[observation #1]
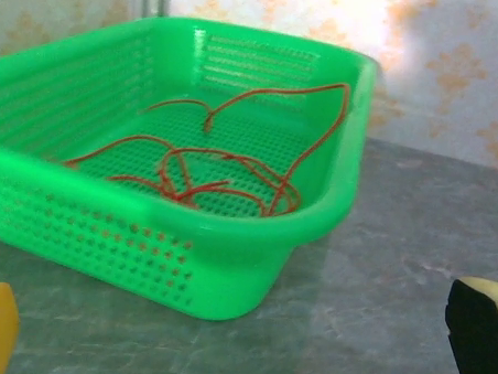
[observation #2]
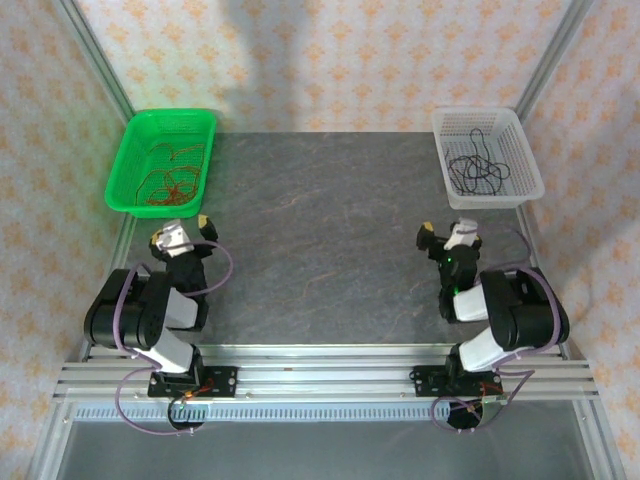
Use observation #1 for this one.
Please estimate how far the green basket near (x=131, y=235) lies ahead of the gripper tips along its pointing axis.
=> Approximately 108mm.
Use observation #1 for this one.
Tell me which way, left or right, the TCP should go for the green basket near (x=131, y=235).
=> Hmm, left.
